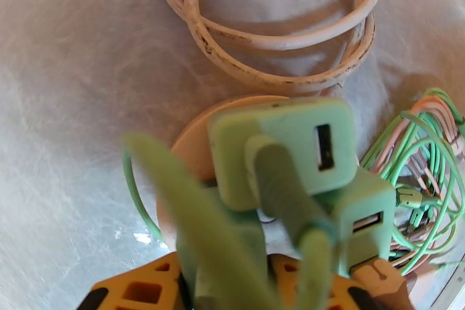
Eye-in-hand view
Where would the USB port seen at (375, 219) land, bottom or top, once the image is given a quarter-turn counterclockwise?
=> top
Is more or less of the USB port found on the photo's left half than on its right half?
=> less
